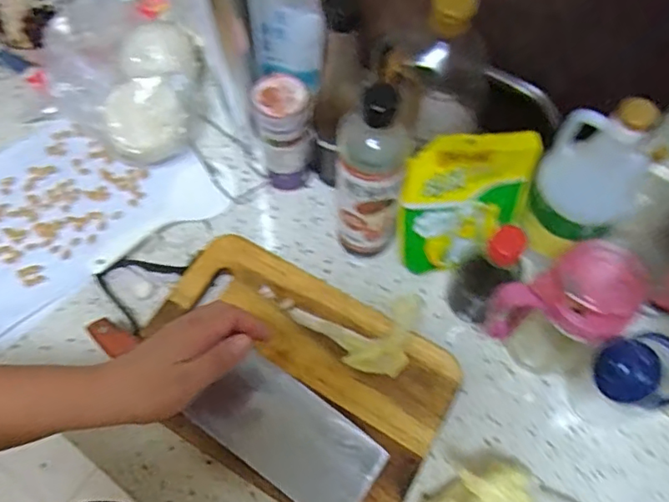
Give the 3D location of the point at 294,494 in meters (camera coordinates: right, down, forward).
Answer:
(-0.036, 0.222, 0.506)

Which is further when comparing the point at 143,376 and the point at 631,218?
the point at 631,218

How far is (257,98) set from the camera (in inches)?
21.46

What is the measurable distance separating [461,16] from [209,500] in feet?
1.53

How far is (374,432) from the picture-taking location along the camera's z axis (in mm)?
519

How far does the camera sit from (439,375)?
1.769ft

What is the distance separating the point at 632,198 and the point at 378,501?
351 millimetres

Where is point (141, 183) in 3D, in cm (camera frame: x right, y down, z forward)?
(-22.8, -8.0, 65.5)

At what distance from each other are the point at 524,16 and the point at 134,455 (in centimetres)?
54.5

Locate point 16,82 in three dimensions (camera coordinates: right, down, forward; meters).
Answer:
(-0.416, -0.220, 0.727)

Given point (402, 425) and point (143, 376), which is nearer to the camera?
point (143, 376)

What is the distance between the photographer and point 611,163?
1.617ft

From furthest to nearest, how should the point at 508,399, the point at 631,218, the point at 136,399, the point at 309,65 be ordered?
the point at 309,65 > the point at 508,399 > the point at 631,218 > the point at 136,399

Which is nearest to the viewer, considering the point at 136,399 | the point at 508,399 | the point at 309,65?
the point at 136,399

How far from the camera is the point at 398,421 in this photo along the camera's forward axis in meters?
0.52

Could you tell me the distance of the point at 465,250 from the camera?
23.08 inches

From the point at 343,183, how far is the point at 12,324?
378 mm

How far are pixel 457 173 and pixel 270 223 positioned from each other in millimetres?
221

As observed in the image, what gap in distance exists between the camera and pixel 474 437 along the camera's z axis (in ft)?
1.76

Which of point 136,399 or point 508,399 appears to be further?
point 508,399

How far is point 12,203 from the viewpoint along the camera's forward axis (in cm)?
64.5

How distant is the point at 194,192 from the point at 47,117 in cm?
22.3

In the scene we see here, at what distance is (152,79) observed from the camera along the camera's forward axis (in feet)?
2.04
